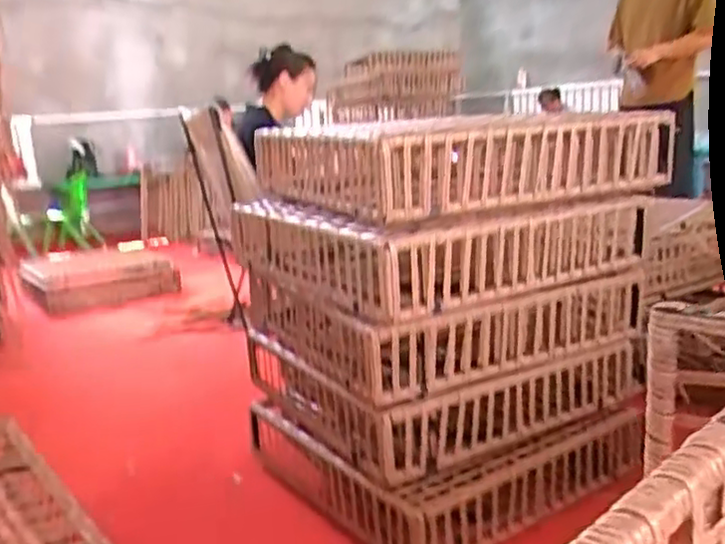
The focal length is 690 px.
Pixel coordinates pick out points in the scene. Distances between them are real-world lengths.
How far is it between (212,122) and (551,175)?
166.6 centimetres

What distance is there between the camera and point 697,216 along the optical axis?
1.818 m

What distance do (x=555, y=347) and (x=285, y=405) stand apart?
637mm

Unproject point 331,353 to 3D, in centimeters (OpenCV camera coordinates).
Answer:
(-6.4, 16.5, 141.0)

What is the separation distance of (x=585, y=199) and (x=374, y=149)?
0.444 metres

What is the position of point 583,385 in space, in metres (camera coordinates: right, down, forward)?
(0.444, 0.227, 1.392)

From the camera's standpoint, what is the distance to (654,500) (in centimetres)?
29.3

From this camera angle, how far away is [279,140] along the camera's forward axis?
1.510m

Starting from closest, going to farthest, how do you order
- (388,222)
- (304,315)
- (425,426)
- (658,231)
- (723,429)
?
(723,429) → (388,222) → (425,426) → (304,315) → (658,231)

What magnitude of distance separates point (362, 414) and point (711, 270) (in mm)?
1130

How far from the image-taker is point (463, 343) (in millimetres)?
1230

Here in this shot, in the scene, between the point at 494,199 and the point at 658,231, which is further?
the point at 658,231

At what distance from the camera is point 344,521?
1.340 m

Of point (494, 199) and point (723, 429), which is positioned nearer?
point (723, 429)

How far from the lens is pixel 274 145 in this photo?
4.986 feet

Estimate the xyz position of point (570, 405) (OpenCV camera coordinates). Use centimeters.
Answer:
(41.5, 26.6, 138.5)

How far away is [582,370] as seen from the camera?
1.381 m

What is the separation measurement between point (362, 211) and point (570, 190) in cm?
37.2

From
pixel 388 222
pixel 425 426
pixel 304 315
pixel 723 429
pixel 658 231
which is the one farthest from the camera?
pixel 658 231

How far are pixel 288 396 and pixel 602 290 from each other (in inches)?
28.85

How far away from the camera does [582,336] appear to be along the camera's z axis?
1.357 meters

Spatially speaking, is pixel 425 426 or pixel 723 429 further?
pixel 425 426

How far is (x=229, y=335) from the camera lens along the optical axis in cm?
270.3
